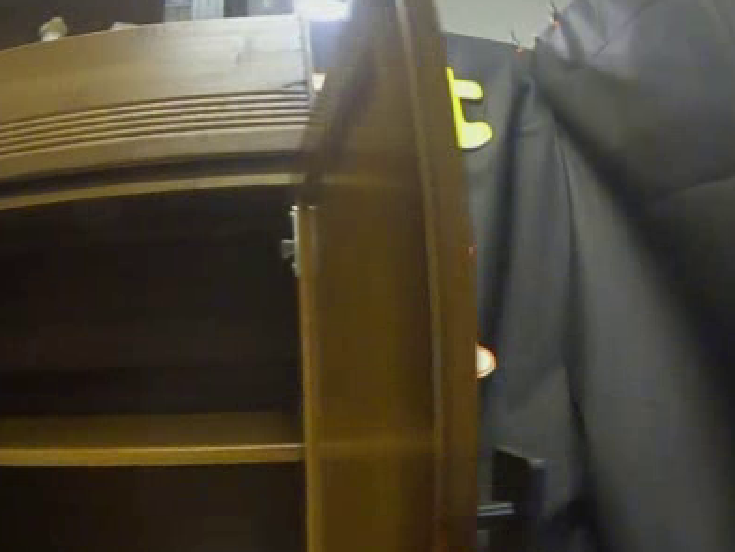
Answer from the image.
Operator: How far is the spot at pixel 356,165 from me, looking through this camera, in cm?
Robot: I'd estimate 23.7 centimeters.
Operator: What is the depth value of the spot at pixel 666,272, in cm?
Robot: About 89.9 centimeters from the camera.
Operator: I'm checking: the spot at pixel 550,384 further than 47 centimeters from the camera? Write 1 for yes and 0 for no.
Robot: 1
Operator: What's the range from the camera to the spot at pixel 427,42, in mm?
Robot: 159 millimeters from the camera.
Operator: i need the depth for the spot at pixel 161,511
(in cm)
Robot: That's 69.0 centimeters.
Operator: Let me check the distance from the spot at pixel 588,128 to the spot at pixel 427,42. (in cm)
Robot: About 111.3 centimeters, straight-line.
